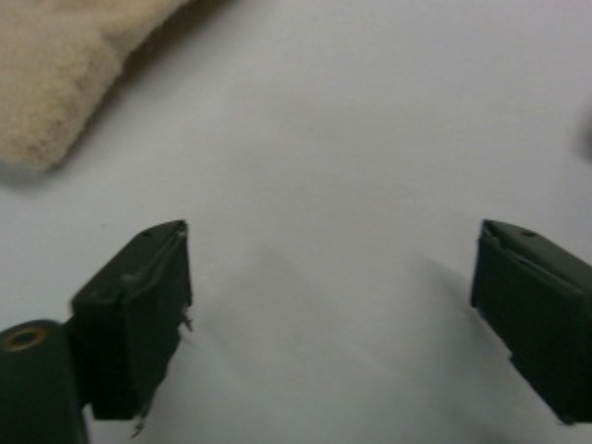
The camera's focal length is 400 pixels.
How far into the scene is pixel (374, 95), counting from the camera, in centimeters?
~14.9 centimeters

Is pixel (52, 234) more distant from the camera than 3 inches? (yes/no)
Yes

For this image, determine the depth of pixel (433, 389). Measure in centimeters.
~9.9 centimeters

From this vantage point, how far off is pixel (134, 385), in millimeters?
~64 millimeters

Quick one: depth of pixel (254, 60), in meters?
~0.161 meters

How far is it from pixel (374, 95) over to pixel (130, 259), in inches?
~4.3 inches

